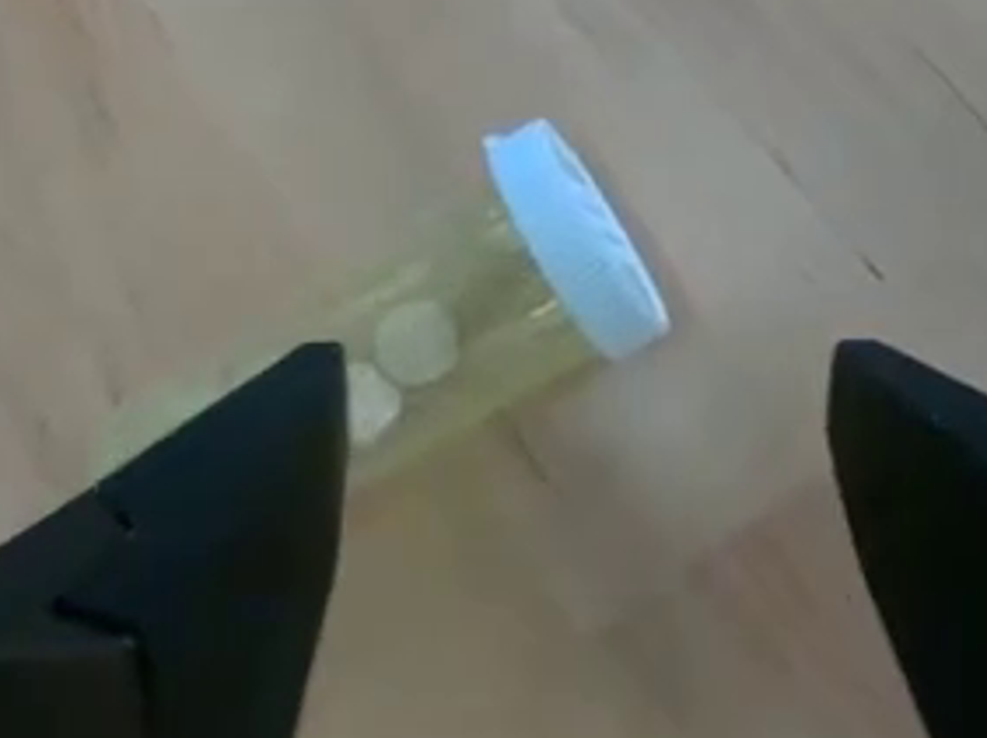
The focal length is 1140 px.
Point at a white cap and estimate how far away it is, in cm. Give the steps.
Location: (551, 194)
Edge pixels: (511, 132), (641, 348)
Size in pixels = sqrt((641 - 511)**2 + (348 - 132)**2) = 252 px
Physical size ~ 2.8 cm
Depth = focal length * physical size / size in pixels = 1140 * 2.8 / 252 = 12.7 cm
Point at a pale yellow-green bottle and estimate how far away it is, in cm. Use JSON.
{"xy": [519, 302], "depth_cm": 13.6}
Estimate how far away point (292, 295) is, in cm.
14.3
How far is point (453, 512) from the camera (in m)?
0.134
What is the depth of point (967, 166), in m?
0.126
